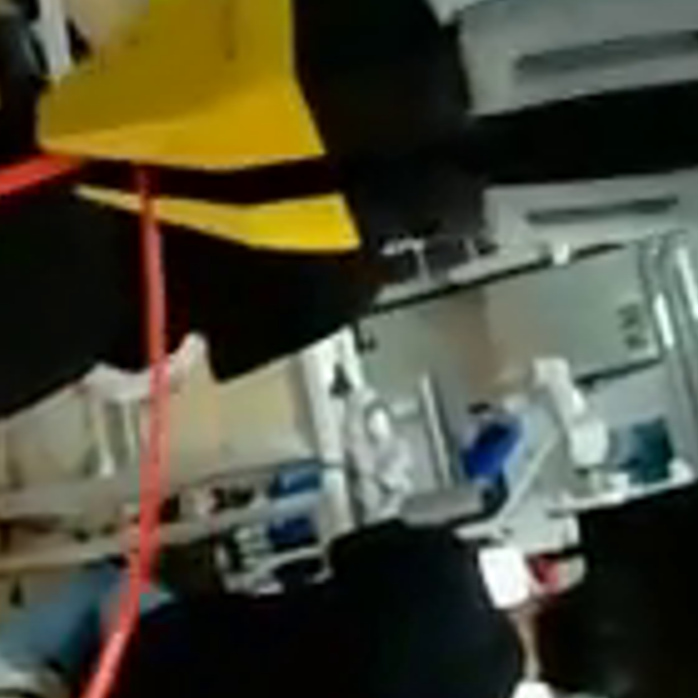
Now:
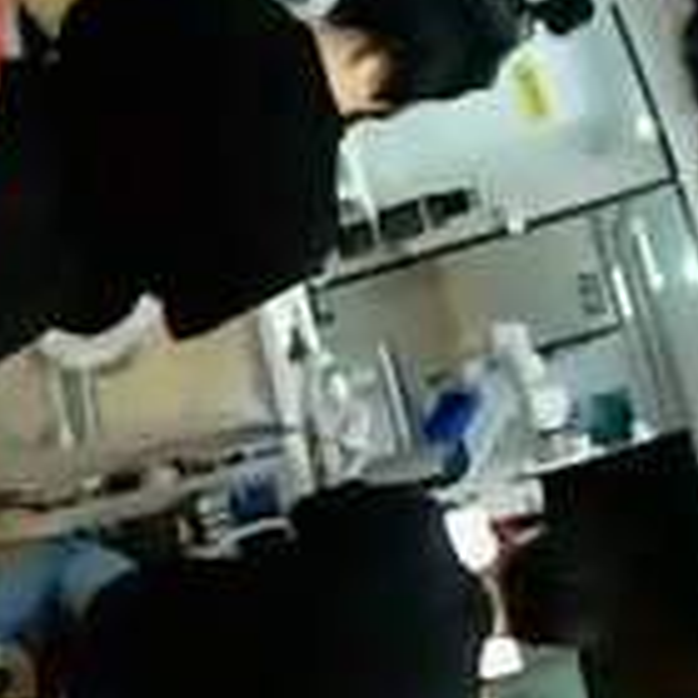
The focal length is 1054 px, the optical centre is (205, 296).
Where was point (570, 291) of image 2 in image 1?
[613, 322]
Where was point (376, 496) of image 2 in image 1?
[415, 538]
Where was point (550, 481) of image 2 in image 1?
[587, 519]
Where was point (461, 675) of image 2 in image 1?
out of view
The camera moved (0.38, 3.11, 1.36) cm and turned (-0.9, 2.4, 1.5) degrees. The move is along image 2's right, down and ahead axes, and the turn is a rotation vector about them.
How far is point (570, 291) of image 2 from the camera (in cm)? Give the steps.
Match in image 1: (613, 322)
Lens distortion: too large to triangulate
Estimated depth ≈ 554.6 cm
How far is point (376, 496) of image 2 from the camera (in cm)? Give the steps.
Match in image 1: (415, 538)
Lens distortion: too large to triangulate
Estimated depth ≈ 161.3 cm
